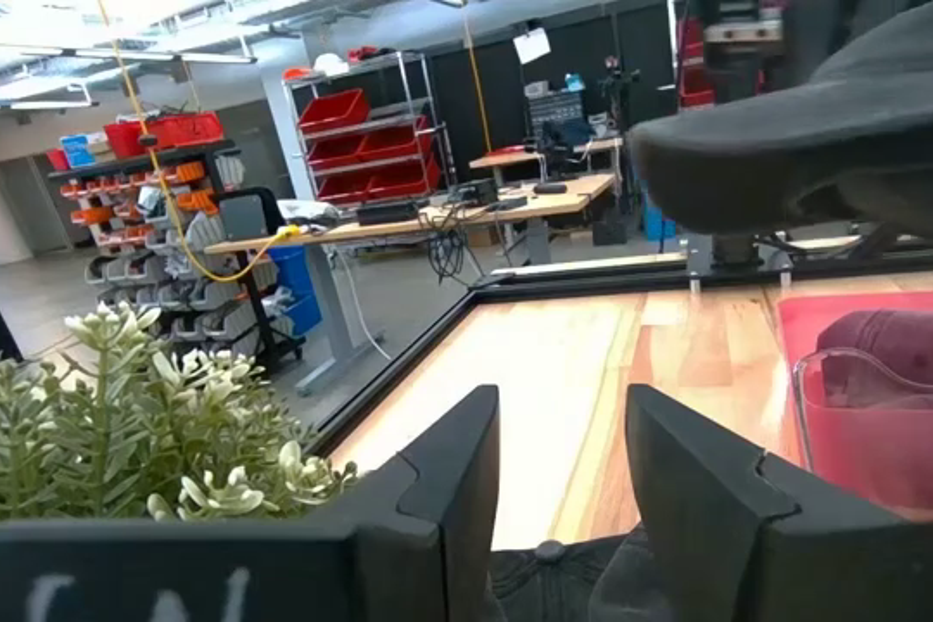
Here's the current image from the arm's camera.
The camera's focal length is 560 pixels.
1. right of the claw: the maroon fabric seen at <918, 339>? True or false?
True.
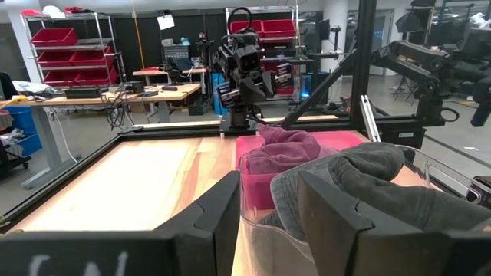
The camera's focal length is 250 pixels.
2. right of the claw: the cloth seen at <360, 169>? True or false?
True.
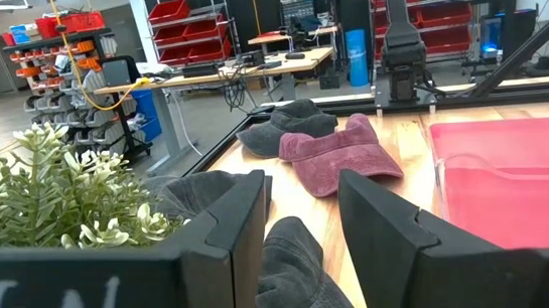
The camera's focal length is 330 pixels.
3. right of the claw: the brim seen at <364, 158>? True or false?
True.
